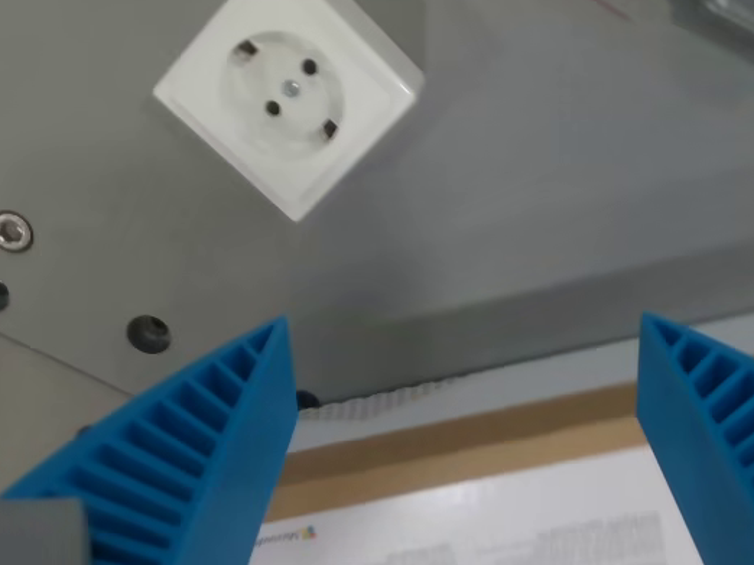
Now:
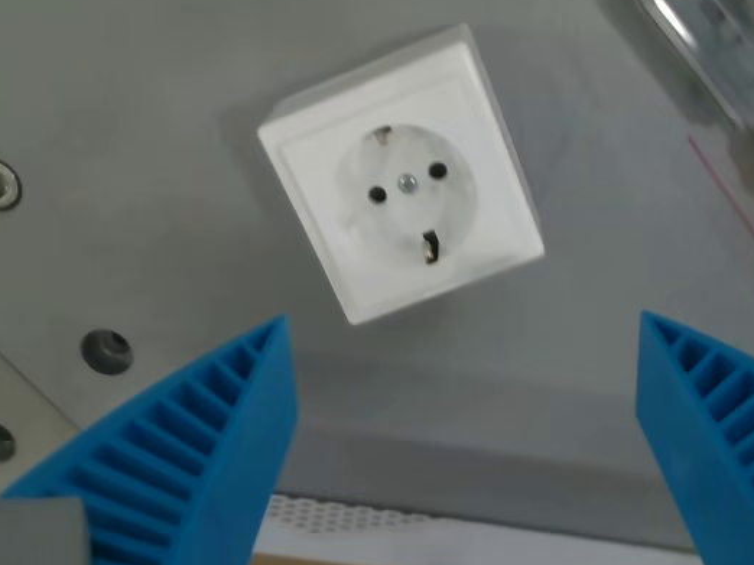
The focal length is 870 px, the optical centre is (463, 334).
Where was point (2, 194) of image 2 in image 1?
[19, 237]
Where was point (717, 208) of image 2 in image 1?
[573, 4]
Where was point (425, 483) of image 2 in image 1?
[443, 349]
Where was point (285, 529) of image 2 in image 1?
[338, 424]
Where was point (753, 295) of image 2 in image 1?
[642, 67]
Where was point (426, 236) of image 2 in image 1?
[325, 125]
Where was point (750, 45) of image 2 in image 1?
out of view
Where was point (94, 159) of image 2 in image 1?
[70, 182]
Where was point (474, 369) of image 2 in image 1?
[437, 233]
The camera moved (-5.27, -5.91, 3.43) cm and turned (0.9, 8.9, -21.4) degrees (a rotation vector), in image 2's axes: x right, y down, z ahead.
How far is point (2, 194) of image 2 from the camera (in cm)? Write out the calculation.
Match in image 1: (19, 237)
Lens distortion: small
With the camera's turn undone = (19, 237) rotated by (-0.9, -8.9, 21.4) degrees = (-90, 46)
Parallax in y = 46 - 194 = -148 px
Pixels from centre = 46 - 334 = -288 px
Depth = (focal length * move down - pixels from centre * move ahead) / parallax = (870 * (-5.91) - (-288) * 3.43) / (-148) = (-5141.7 - (-987.84)) / (-148) = -4153.86 / (-148) = 28.1 cm
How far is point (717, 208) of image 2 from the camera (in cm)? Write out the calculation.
Match in image 1: (573, 4)
Lens distortion: small
With the camera's turn undone = (573, 4) rotated by (-0.9, -8.9, 21.4) degrees = (548, 62)
Parallax in x = 548 - 717 = -169 px
Pixels from centre = 548 - 463 = 85 px
Depth = (focal length * move right - pixels from centre * move ahead) / parallax = (870 * (-5.27) - 85 * 3.43) / (-169) = (-4584.9 - 291.55) / (-169) = -4876.45 / (-169) = 28.9 cm
